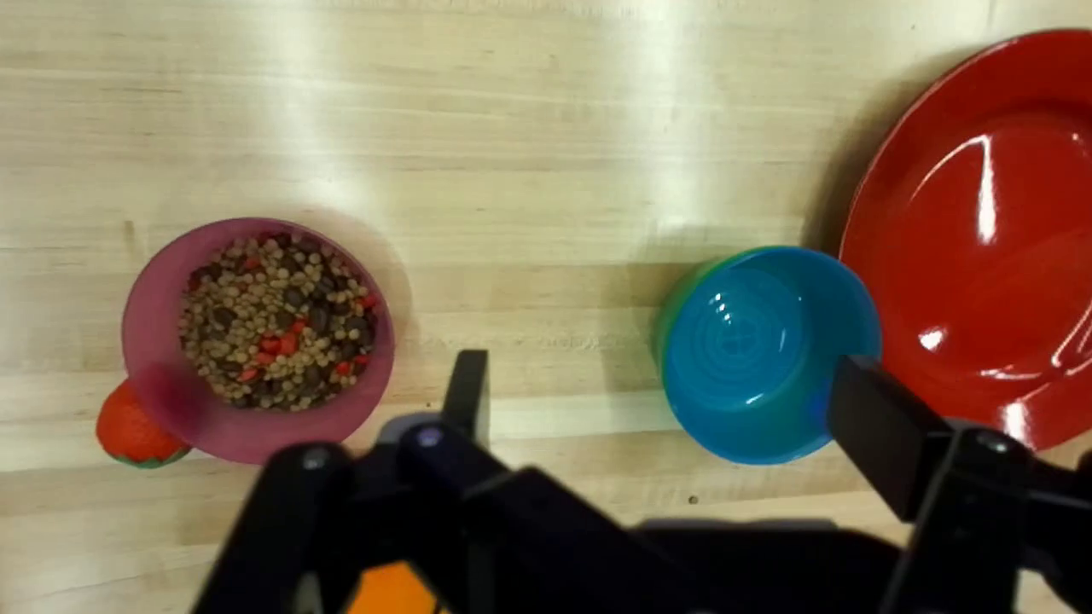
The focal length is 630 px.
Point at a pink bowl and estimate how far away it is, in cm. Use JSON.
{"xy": [158, 319], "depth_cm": 29.4}
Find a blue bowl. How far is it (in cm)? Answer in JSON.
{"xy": [738, 341], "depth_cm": 36.4}
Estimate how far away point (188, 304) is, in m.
0.303
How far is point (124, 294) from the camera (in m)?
0.318
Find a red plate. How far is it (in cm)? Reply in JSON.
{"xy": [981, 257], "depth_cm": 38.2}
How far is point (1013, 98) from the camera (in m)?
0.353
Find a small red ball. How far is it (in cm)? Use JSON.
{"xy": [137, 426], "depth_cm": 29.6}
